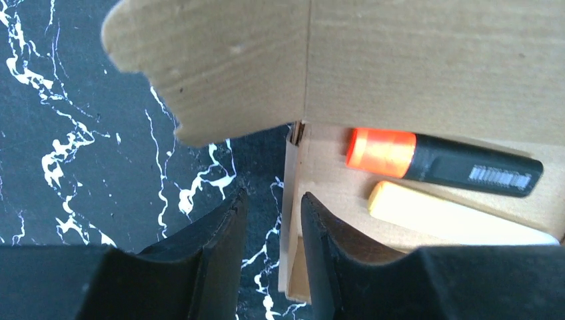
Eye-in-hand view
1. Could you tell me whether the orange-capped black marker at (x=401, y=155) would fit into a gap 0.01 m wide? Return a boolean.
false
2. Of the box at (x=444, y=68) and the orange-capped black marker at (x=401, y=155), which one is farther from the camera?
the orange-capped black marker
